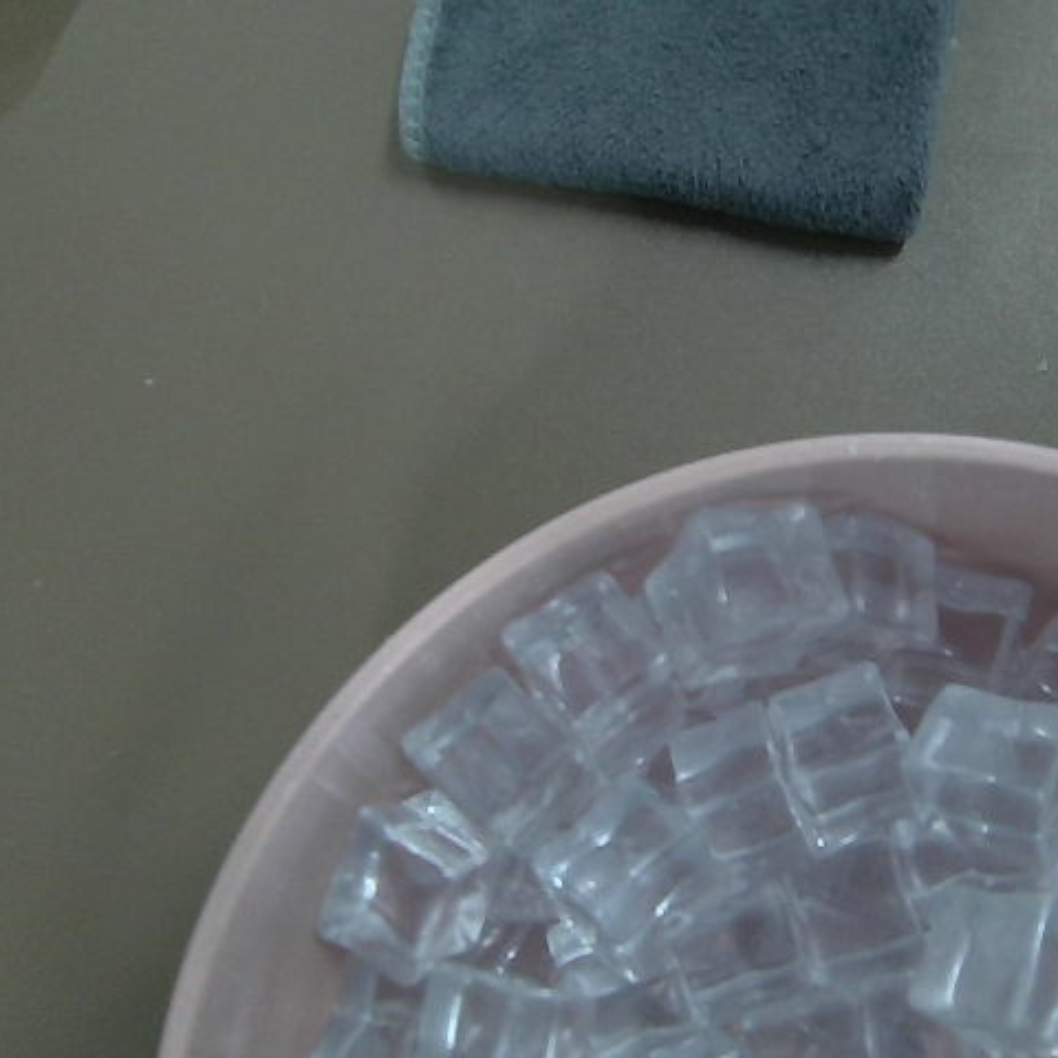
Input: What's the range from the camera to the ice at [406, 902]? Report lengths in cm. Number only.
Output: 16.7
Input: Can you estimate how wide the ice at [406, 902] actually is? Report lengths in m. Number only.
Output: 0.025
